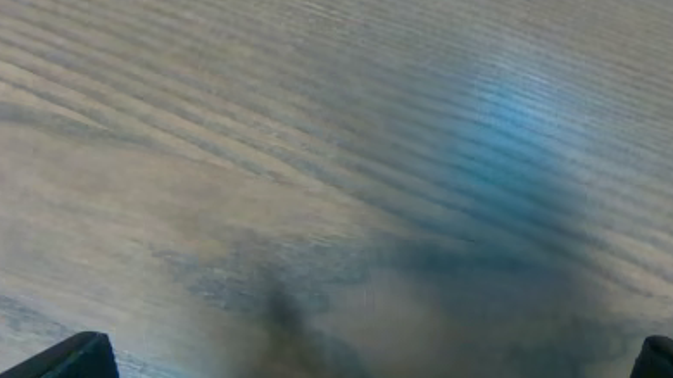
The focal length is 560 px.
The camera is 189 mm above the table.
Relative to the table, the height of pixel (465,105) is 0 mm.
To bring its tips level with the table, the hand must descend 89 mm.
